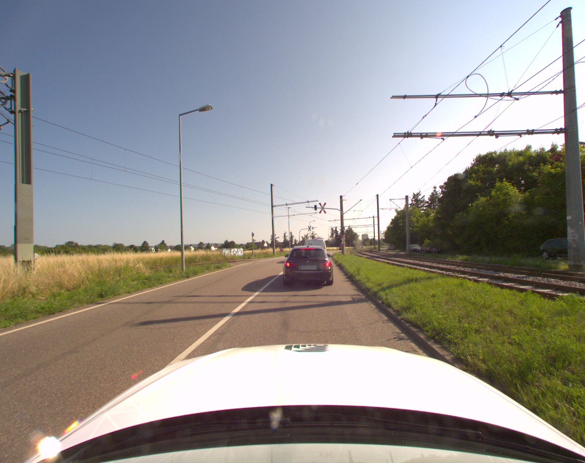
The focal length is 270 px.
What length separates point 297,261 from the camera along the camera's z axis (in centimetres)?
914

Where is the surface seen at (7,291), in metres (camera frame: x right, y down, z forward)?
(-7.09, 1.48, 6.89)

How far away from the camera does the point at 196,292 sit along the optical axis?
28.4ft

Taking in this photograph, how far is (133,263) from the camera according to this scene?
40.9ft

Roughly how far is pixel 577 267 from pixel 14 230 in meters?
21.0

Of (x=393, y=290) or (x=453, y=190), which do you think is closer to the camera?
(x=393, y=290)

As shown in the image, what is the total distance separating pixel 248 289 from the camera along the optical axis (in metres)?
8.93

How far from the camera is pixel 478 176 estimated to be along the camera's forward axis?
3244cm

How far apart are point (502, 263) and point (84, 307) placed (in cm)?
1937

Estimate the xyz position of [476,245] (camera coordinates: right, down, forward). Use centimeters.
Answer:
(2041, 150, 2874)

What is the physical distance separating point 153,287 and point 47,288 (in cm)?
280

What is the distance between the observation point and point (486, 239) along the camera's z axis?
86.4 feet

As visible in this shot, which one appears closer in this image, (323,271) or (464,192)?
(323,271)

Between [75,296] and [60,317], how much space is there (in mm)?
1997

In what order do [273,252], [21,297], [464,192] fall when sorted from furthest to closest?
[273,252], [464,192], [21,297]

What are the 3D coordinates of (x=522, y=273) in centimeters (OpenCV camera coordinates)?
(930, 169, 1038)

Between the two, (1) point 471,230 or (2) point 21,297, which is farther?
(1) point 471,230

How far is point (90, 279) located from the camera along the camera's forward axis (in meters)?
9.48

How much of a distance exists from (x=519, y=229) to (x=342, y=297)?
2396 centimetres

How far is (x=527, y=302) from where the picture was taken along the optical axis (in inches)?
171

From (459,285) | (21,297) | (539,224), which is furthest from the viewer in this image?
(539,224)

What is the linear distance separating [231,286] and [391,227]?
60411 millimetres

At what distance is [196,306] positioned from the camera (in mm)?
6731
